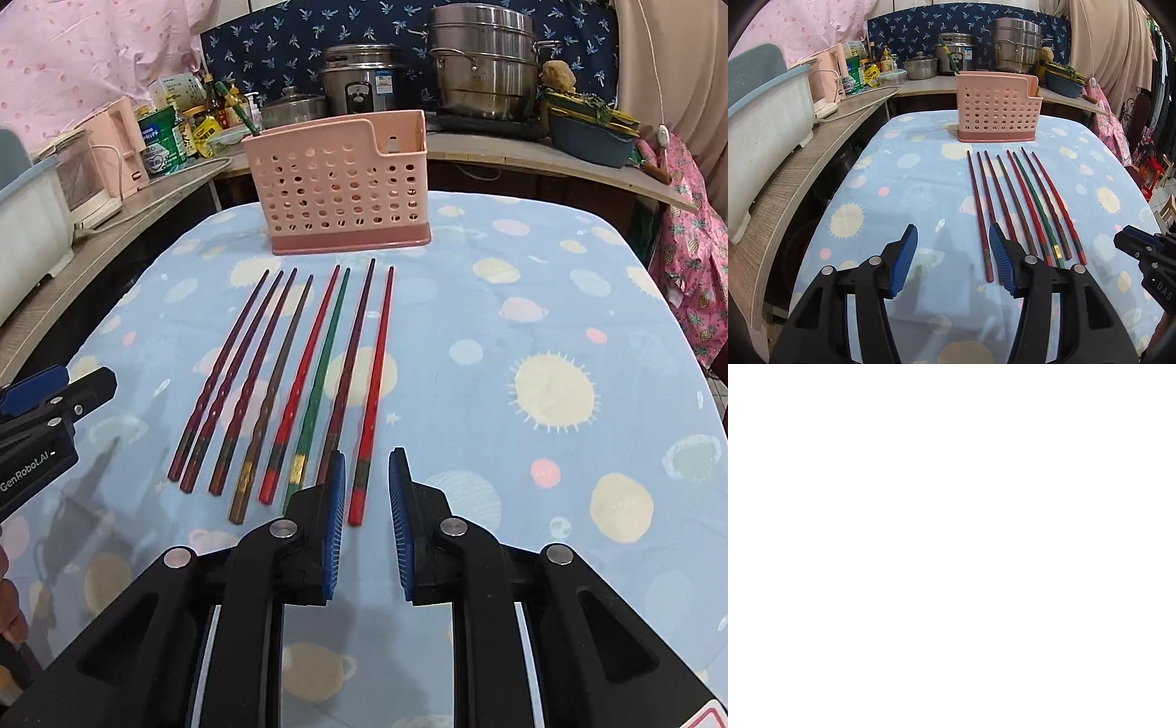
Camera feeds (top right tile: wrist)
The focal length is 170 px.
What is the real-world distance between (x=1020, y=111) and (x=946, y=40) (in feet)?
2.36

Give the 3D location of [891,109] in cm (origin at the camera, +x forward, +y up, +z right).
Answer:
(72.5, 33.9, -29.0)

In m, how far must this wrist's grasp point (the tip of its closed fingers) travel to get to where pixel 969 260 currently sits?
0.08

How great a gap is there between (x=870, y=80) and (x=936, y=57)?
0.39 m

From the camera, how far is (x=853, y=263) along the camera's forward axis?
0.570 ft

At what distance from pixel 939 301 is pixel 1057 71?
956mm

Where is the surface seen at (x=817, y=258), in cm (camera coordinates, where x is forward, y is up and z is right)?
(17.0, -11.0, -19.2)

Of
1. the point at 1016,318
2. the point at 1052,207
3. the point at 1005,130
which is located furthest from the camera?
the point at 1005,130

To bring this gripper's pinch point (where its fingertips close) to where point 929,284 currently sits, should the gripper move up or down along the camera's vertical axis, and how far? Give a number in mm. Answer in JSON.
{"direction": "down", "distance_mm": 77}

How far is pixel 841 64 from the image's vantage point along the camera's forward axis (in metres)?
0.43

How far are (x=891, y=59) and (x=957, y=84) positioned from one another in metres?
0.86

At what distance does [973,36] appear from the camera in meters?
0.70

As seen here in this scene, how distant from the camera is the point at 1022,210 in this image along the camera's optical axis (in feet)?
0.73

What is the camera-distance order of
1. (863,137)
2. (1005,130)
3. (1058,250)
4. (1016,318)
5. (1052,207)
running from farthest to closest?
(863,137)
(1005,130)
(1052,207)
(1058,250)
(1016,318)

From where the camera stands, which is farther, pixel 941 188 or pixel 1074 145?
pixel 1074 145

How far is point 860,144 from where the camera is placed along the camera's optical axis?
571 millimetres

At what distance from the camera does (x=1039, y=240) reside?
0.19 meters

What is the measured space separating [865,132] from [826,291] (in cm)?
63.6

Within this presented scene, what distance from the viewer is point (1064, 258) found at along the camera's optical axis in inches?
6.60

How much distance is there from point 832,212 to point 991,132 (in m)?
0.34

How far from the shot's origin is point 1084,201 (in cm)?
22.7

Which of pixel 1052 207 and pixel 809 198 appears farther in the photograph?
pixel 809 198

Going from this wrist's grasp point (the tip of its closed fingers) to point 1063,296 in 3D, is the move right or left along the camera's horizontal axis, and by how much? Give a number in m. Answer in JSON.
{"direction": "right", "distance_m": 0.054}

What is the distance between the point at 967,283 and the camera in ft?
0.53

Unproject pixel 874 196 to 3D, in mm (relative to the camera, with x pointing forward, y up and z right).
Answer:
(256, -24, -126)

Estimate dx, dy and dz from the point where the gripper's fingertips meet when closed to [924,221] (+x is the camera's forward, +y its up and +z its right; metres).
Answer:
(0.092, -0.018, -0.037)
